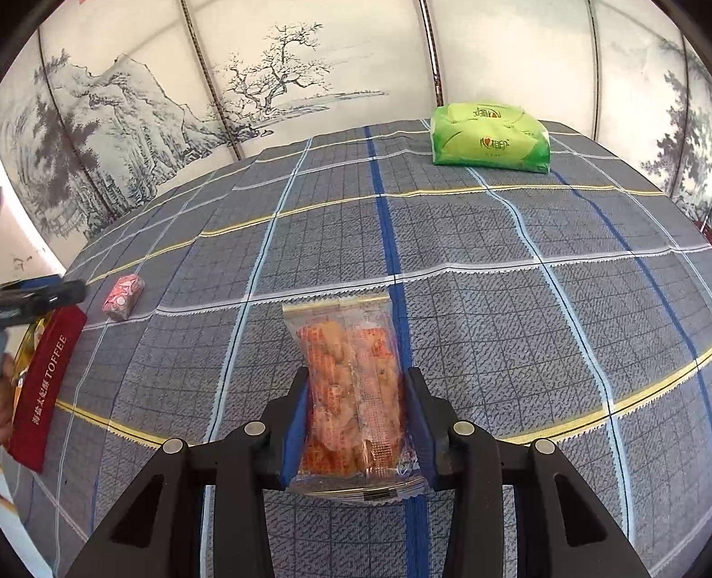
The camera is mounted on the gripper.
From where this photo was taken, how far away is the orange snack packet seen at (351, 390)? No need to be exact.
4 inches
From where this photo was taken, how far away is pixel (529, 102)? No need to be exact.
19 inches
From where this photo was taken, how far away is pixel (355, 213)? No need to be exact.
9 inches
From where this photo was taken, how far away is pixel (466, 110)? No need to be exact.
10 inches
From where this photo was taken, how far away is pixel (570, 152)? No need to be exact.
11 inches
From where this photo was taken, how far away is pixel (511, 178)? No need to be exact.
10 inches
